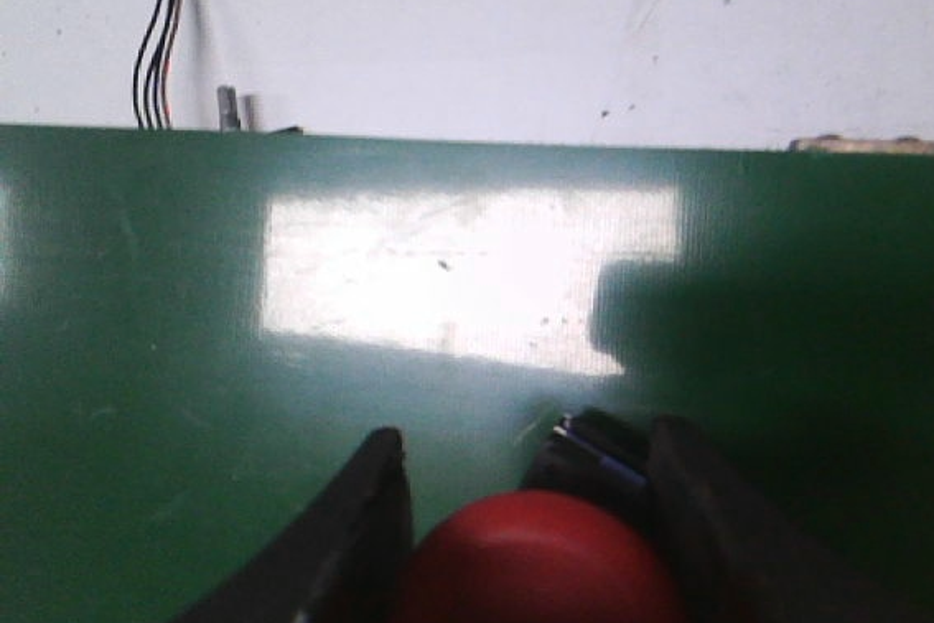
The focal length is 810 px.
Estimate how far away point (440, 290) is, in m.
0.180
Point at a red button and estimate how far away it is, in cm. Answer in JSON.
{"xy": [541, 590], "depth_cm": 9.1}
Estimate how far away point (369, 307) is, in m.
0.183
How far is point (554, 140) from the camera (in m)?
0.253
